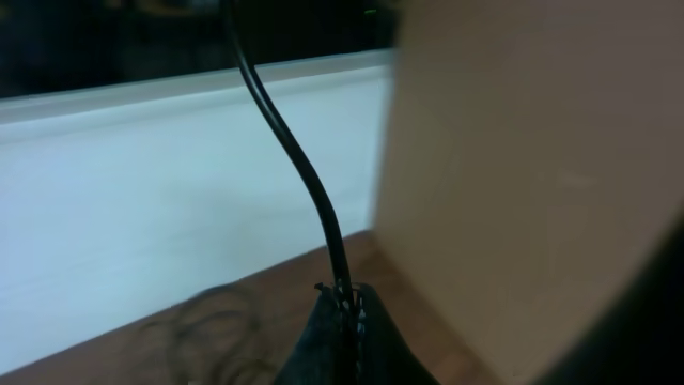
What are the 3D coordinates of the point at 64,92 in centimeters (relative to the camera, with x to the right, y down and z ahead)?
(-31.0, -11.1, 38.8)

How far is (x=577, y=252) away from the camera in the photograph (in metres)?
0.399

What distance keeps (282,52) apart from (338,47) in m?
0.093

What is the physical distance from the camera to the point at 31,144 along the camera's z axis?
0.357 meters

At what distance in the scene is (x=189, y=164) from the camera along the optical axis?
46.5cm

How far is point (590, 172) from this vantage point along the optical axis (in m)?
0.362

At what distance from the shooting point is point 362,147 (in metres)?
0.627

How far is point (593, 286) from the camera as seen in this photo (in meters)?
0.395

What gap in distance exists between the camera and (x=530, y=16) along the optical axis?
364 mm

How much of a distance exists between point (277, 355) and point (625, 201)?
50.6cm

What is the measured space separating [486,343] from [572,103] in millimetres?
398

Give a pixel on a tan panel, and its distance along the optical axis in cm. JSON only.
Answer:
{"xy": [534, 160], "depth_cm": 41.0}

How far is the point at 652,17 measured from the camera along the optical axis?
0.289 meters

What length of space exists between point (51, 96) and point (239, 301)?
413 millimetres

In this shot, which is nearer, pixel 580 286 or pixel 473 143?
pixel 580 286

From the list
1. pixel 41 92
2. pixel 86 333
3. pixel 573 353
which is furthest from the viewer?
pixel 86 333

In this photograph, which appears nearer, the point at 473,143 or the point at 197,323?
the point at 473,143

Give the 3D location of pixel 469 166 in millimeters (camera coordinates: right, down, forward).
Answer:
(187, -35, 494)
